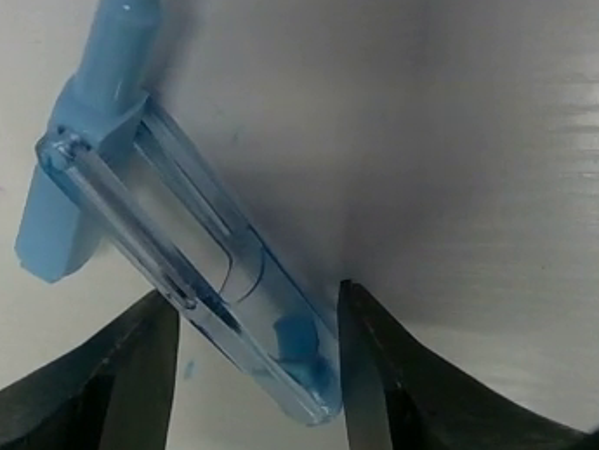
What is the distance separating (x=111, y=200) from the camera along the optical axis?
0.123 metres

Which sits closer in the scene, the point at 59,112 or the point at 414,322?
the point at 59,112

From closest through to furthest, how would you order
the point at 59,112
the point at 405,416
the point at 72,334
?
the point at 405,416
the point at 59,112
the point at 72,334

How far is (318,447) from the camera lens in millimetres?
182

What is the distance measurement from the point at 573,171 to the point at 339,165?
0.139 ft

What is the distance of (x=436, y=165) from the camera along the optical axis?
0.128 metres

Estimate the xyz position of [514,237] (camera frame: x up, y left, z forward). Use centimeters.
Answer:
(-0.2, -4.1, 13.2)

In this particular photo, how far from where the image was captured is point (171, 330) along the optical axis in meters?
0.134

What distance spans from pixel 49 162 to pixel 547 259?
0.311 feet

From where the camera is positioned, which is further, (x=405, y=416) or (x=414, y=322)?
(x=414, y=322)

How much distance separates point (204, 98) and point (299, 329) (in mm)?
55

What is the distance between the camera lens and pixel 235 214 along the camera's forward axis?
0.473 ft

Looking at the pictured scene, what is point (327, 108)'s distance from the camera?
0.127m

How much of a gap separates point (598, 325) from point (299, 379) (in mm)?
62

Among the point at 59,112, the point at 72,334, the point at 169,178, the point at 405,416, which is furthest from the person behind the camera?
the point at 72,334

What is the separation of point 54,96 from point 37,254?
3.3cm

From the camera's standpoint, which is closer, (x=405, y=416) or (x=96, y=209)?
(x=405, y=416)

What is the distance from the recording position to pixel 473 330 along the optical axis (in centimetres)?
14.7

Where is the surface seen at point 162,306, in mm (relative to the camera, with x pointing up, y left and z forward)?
(-15, 26, 130)

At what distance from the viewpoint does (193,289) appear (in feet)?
0.432

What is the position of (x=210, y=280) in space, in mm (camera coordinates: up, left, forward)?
(-13, 20, 156)

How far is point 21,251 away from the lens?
143 millimetres

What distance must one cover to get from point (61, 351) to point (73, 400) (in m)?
0.110
